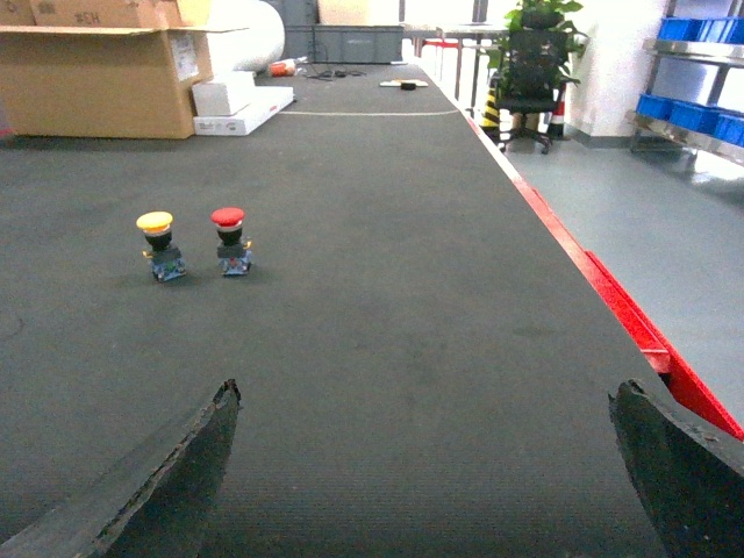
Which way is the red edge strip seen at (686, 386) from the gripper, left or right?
Right
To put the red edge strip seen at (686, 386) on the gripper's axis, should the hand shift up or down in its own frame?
Down
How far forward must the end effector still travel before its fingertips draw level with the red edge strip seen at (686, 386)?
25.9 cm
